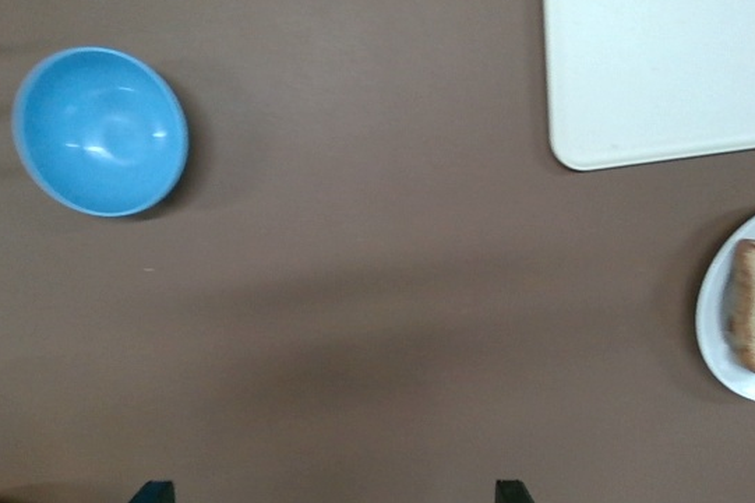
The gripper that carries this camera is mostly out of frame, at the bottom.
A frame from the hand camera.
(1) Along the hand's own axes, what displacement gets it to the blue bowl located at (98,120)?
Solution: Left by 9.1 in, up by 7.1 in, forward by 12.9 in.
